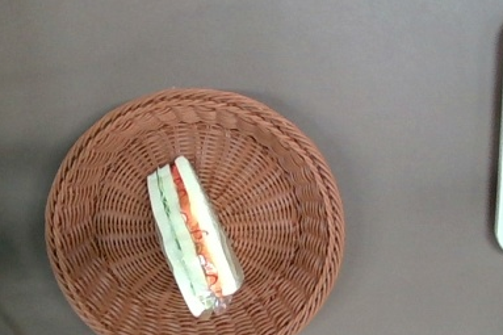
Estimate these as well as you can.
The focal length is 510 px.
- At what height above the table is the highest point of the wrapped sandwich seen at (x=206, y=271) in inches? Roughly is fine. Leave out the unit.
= 5
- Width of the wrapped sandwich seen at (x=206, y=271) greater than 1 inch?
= Yes.
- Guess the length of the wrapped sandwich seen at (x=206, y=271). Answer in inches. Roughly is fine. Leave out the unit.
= 6
